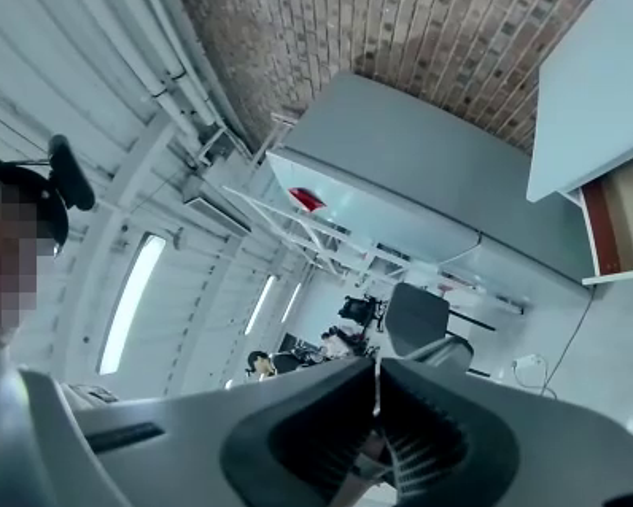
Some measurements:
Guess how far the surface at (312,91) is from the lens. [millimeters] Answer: 1254 mm
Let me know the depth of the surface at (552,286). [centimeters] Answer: 66.5 cm
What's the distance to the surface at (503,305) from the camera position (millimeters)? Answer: 1131 mm
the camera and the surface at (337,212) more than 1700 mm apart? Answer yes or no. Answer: no
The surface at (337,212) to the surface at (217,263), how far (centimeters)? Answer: 286.4 cm
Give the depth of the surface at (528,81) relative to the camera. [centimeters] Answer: 53.2 cm
